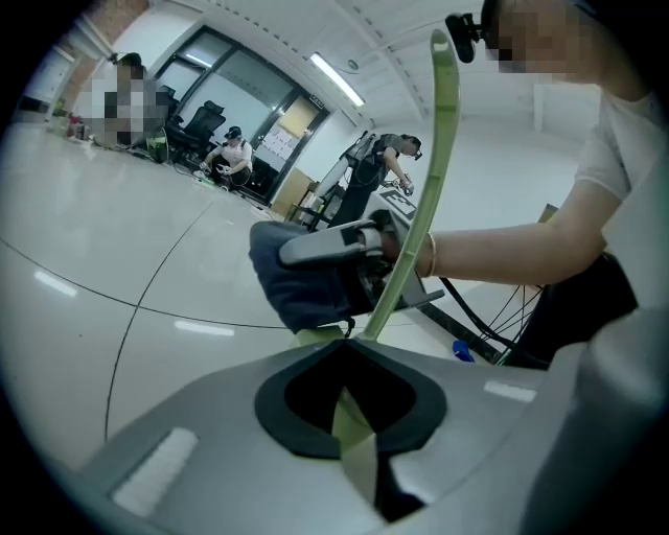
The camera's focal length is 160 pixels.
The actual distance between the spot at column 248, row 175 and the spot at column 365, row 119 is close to 2.927 m.
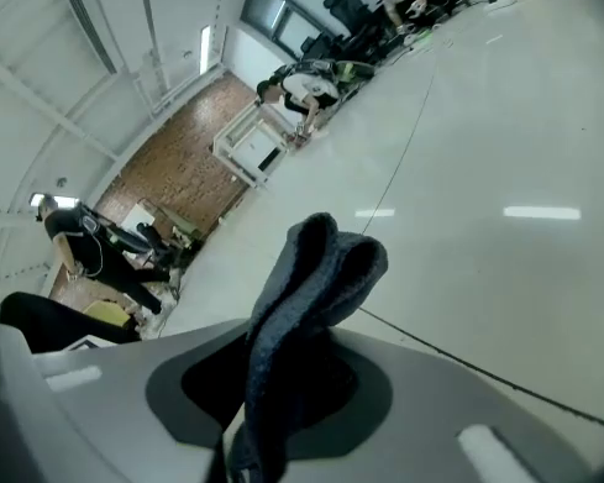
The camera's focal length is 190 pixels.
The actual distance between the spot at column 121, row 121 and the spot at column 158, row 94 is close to 0.990 m.
